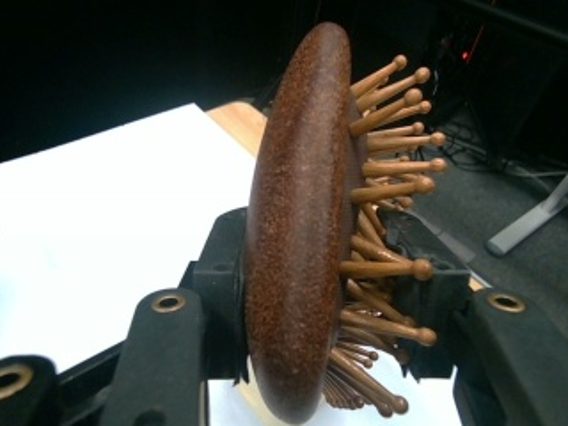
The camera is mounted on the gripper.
The photo places the spot at pixel (398, 299) at a depth of 0.3 feet.
For the spot at pixel (446, 102) versus the spot at pixel (402, 45), closer to the camera is the spot at pixel (402, 45).
From the lens, the spot at pixel (334, 165) is about 0.2 feet away.
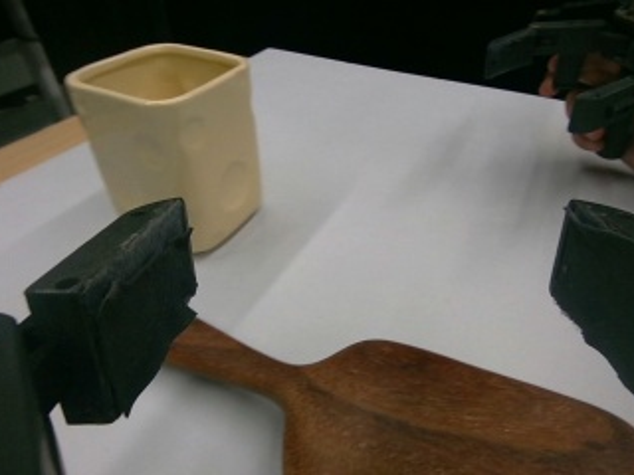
The photo places the spot at pixel (468, 410) at a depth of 0.5 feet.
For the spot at pixel (179, 169) versus the spot at pixel (30, 220), closer to the camera is the spot at pixel (179, 169).
From the lens, the spot at pixel (583, 58) is about 1.0 feet away.
